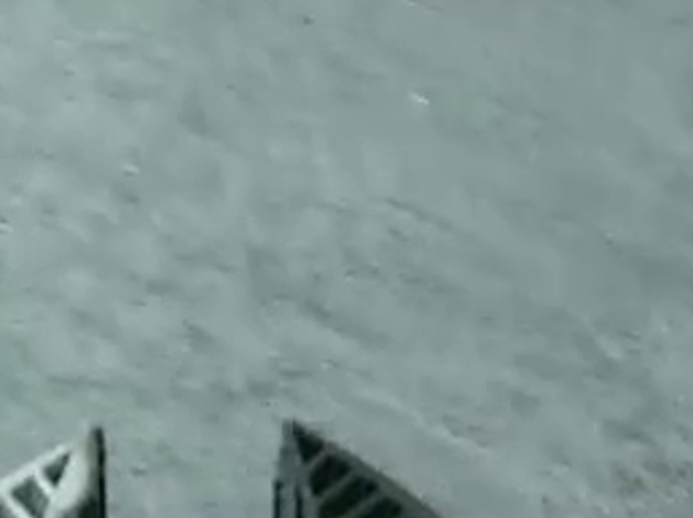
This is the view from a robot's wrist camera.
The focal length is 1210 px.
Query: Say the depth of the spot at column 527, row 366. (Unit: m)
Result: Looks like 0.254 m.
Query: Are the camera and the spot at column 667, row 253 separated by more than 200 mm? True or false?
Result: True.
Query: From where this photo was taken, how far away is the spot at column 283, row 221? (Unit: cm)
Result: I'd say 26.5 cm.
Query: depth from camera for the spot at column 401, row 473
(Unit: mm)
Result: I'd say 232 mm.
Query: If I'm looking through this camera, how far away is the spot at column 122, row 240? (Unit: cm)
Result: Roughly 25.4 cm from the viewpoint.
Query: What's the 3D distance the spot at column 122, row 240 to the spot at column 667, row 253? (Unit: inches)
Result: Roughly 5.0 in in a straight line.
